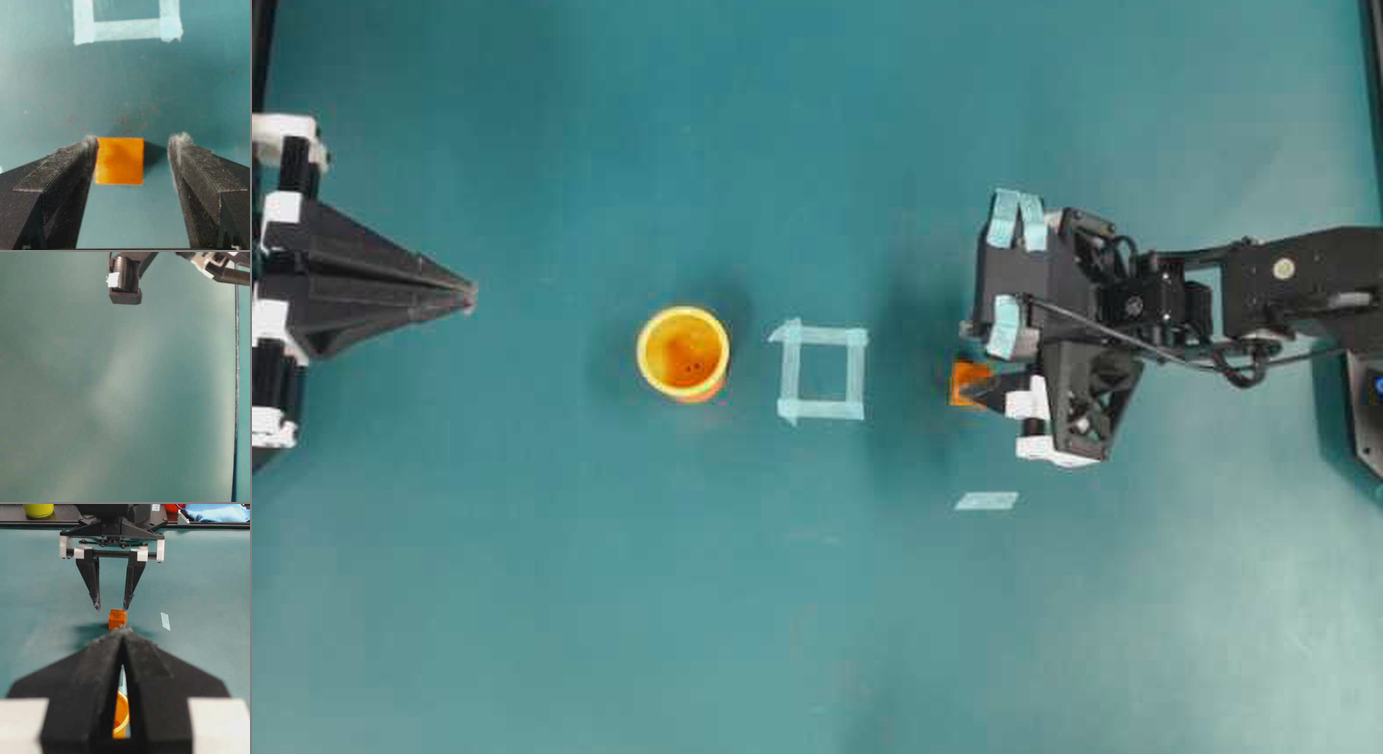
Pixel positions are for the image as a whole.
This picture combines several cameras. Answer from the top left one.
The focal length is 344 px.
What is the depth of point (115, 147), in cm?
17.8
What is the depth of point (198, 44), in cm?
20.7
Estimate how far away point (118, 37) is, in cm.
20.8
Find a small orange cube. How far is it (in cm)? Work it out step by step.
Location: (120, 160)
Edges: (118, 184), (119, 137)
Size in pixels = √((119 - 118)² + (184 - 137)²) = 47 px
True size ≈ 2.4 cm
Distance from the camera = focal length × true size / size in pixels = 344 × 2.4 / 47 = 17.6 cm
